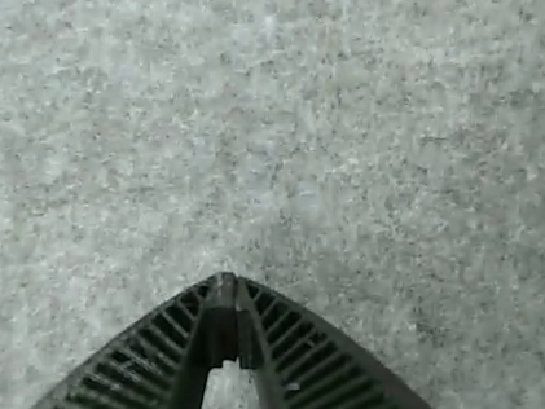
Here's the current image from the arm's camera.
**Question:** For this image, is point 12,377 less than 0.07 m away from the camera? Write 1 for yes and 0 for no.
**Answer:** 0

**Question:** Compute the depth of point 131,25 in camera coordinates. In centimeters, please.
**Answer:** 14.4

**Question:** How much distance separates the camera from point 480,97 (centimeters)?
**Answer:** 13.5

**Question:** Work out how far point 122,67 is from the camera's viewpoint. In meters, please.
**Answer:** 0.144

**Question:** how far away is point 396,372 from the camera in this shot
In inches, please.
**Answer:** 5.2

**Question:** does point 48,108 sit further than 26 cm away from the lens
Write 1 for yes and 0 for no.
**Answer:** 0

